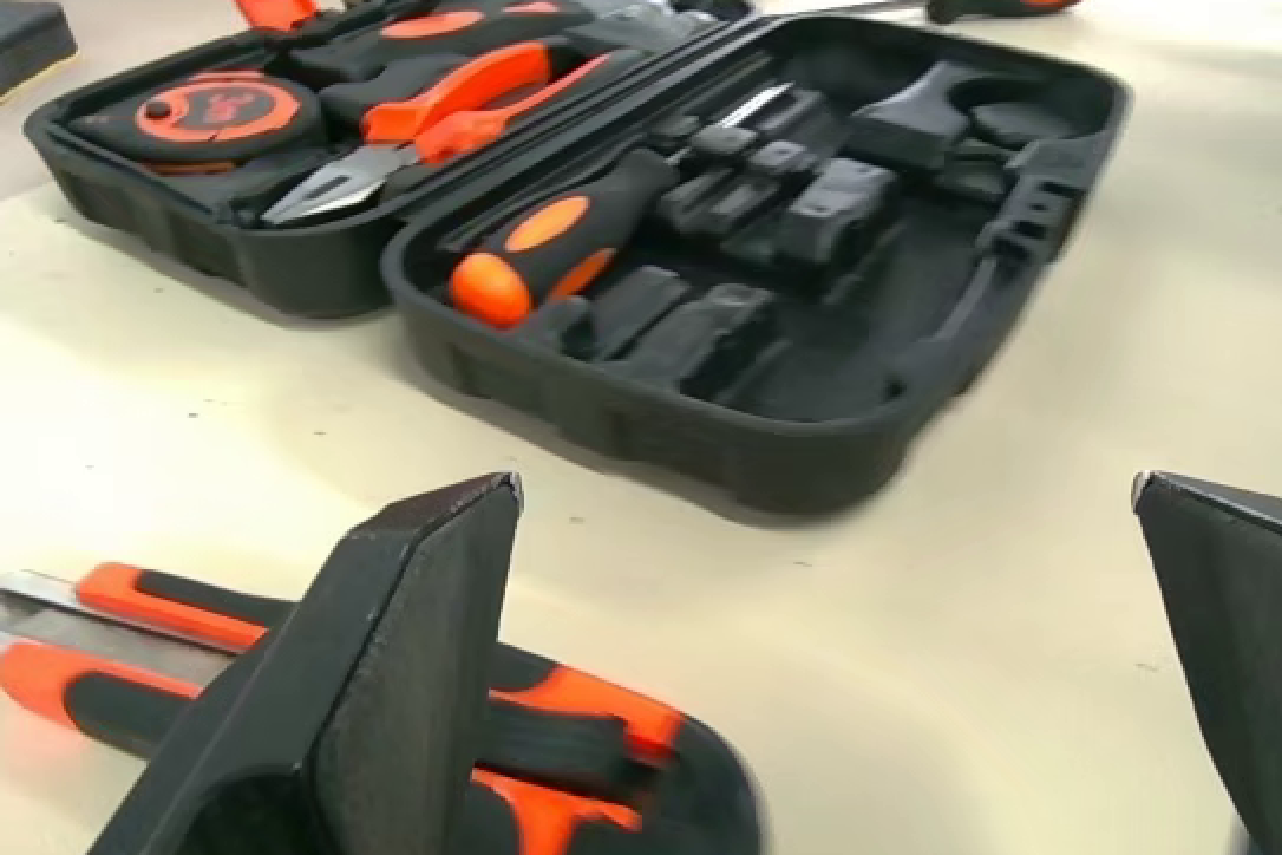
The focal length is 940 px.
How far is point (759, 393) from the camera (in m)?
0.217
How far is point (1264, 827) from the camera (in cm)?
7.9
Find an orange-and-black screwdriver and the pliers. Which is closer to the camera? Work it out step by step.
Orange-and-black screwdriver: pixel (553, 249), depth ≈ 23.4 cm
Pliers: pixel (610, 823), depth ≈ 13.6 cm
Depths: 13.6 < 23.4
Closer: pliers
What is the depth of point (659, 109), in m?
0.301
